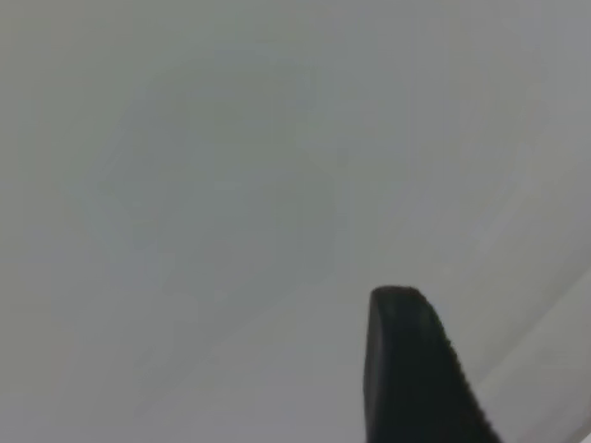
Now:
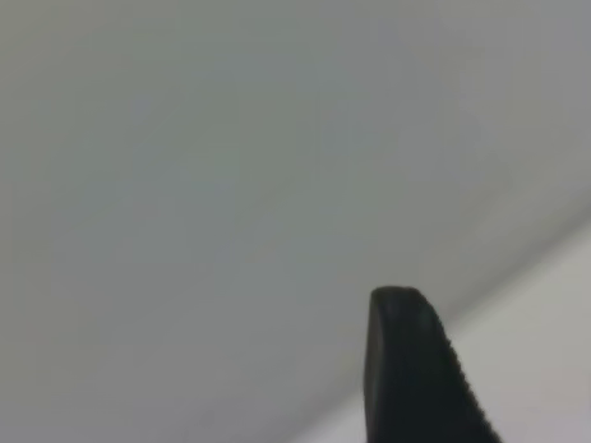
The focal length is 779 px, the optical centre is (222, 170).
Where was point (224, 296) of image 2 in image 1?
[221, 411]
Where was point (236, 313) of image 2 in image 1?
[248, 431]
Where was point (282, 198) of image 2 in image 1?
[295, 240]
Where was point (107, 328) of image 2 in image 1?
out of view
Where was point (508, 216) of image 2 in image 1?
out of view
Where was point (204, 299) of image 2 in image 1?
[188, 420]
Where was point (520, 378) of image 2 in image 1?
out of view
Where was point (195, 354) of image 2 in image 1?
out of view
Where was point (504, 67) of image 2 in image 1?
out of view
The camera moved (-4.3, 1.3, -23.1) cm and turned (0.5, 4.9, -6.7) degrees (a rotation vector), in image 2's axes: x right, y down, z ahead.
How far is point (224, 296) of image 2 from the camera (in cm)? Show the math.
Same point in image 1: (221, 411)
Lens distortion: small
Corrected for the turn = (221, 411) rotated by (-0.5, -4.9, 6.7) degrees = (125, 414)
Disparity in y = 414 − 296 = 118 px
Pixels from centre = 414 − 170 = 244 px
Depth = (focal length × move down − pixels from centre × move ahead) ÷ disparity = (779 × 1.3 − 244 × (-23.1)) ÷ 118 = (1012.7 − (-5636.4)) ÷ 118 = 6649.1 ÷ 118 = 56.3 cm
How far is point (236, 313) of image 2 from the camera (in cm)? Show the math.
Same point in image 1: (248, 431)
Lens distortion: small
Corrected for the turn = (248, 431) rotated by (-0.5, -4.9, 6.7) degrees = (150, 437)
Disparity in y = 437 − 313 = 124 px
Pixels from centre = 437 − 170 = 267 px
Depth = (focal length × move down − pixels from centre × move ahead) ÷ disparity = (779 × 1.3 − 267 × (-23.1)) ÷ 124 = (1012.7 − (-6167.7)) ÷ 124 = 7180.4 ÷ 124 = 57.9 cm
